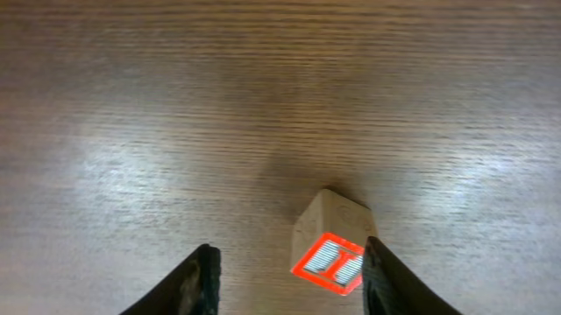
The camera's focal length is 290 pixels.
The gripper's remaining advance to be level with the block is 24 millimetres.
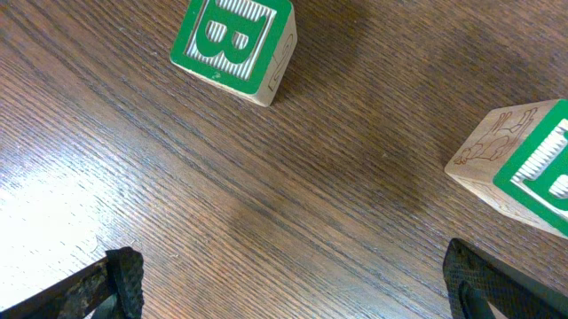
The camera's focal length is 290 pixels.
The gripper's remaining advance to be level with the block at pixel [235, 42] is 22 millimetres.
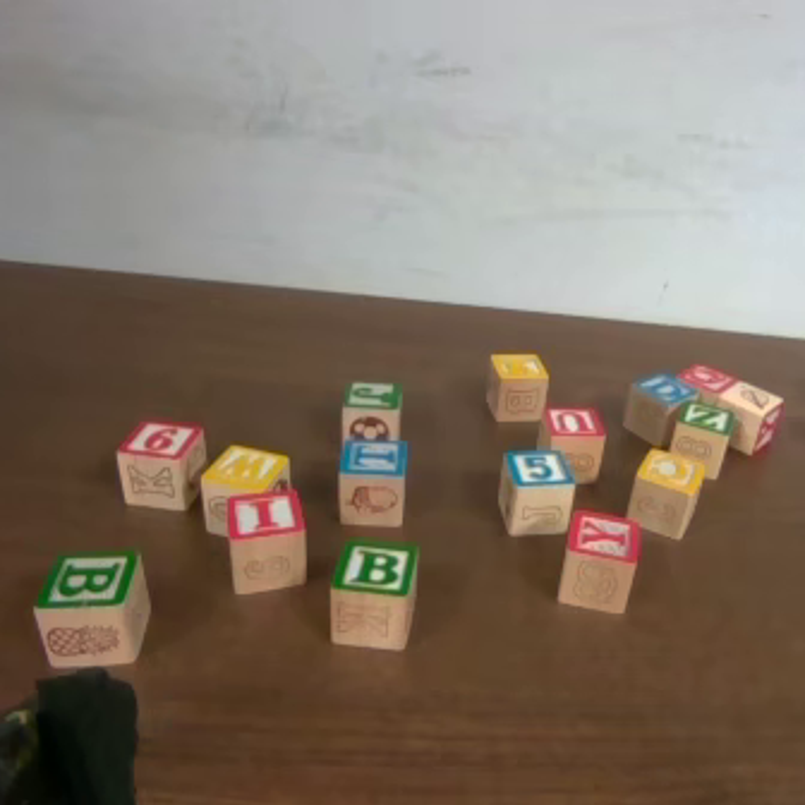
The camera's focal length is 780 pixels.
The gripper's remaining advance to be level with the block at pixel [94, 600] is 152 millimetres.
